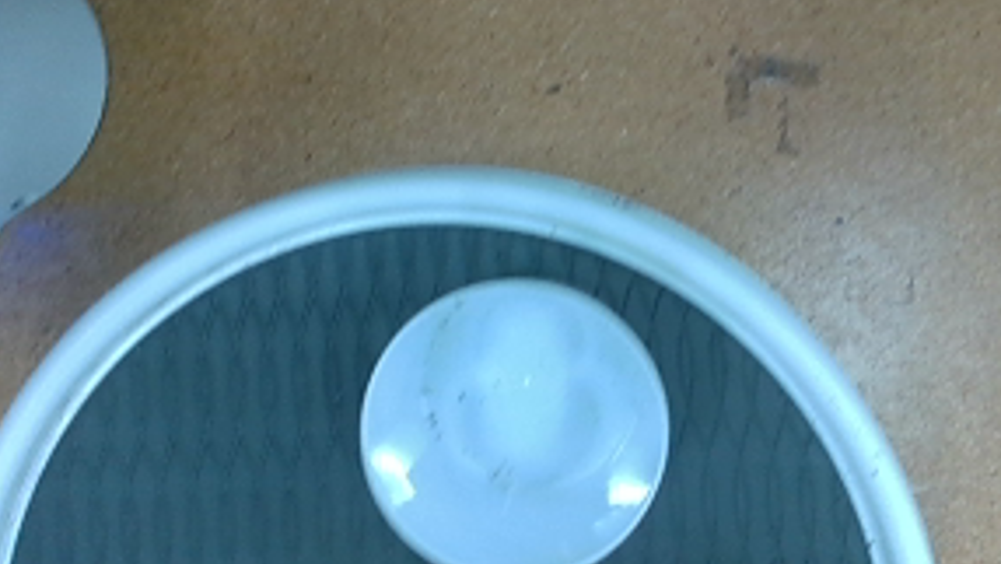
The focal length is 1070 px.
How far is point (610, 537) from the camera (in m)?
0.257
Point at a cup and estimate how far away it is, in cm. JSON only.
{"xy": [516, 418], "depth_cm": 32.3}
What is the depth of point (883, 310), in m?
0.510
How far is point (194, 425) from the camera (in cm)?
33.5
